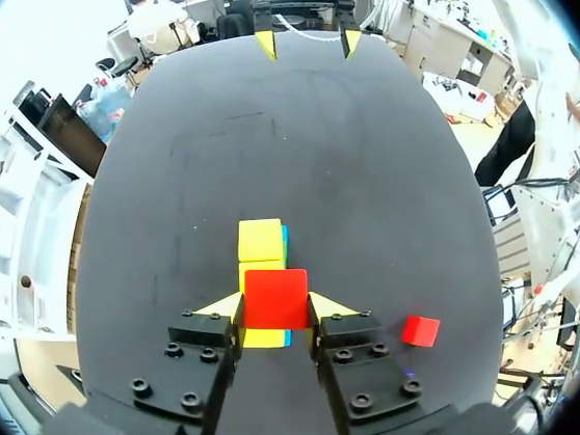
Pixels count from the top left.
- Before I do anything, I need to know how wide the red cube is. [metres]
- 0.03 meters
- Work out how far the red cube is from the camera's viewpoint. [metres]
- 0.10 meters
